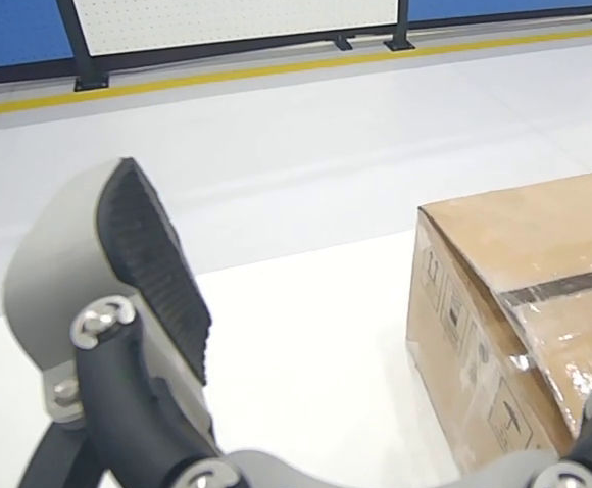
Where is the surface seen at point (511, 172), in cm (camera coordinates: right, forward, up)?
(77.3, 164.8, 25.2)

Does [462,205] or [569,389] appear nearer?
[569,389]

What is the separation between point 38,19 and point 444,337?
2.293 m

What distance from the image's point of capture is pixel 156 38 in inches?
87.73

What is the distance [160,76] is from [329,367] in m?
2.177

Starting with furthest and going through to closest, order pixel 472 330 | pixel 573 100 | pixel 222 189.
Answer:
1. pixel 573 100
2. pixel 222 189
3. pixel 472 330

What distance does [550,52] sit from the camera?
238.6 centimetres

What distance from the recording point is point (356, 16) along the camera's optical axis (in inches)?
94.02

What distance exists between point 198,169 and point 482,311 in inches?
61.90

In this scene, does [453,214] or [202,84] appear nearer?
[453,214]

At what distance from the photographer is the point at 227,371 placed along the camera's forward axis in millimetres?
462

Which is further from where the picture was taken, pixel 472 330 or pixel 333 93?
pixel 333 93

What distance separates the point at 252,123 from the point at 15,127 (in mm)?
910

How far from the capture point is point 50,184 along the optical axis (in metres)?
1.732

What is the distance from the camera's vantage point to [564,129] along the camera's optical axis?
72.09 inches

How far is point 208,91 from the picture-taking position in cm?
218.4

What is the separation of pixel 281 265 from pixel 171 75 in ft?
6.734

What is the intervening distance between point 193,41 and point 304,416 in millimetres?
2207

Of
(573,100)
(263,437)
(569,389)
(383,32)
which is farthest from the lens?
(383,32)

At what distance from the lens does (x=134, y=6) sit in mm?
2112

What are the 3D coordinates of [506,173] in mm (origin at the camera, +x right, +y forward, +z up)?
(755, 1651, 248)

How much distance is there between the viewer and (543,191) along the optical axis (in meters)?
0.345

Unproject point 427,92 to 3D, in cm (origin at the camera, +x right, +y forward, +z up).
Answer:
(59.0, 210.3, 68.7)
